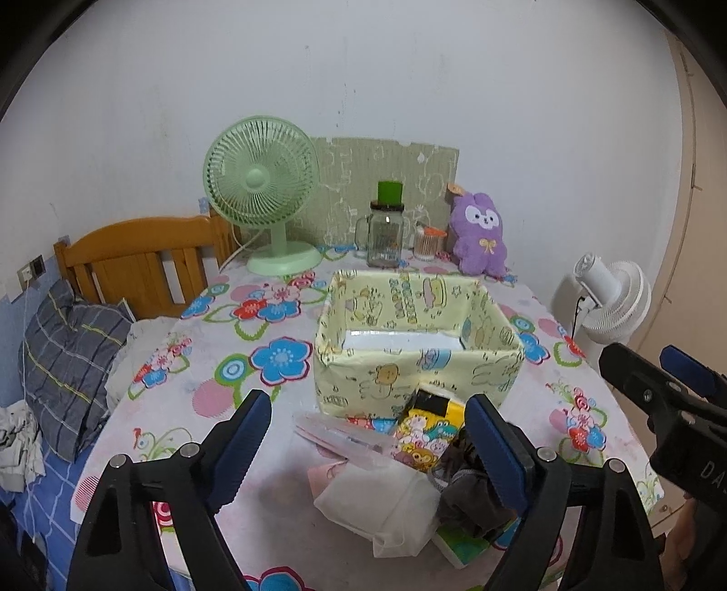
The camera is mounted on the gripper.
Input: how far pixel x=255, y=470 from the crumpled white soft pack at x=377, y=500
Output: Roughly 4.9 inches.
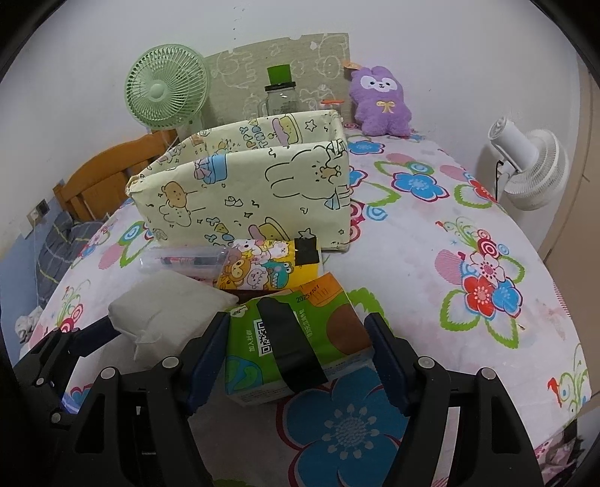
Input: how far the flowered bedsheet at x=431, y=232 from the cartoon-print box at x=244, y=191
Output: Roughly 7.1 inches.
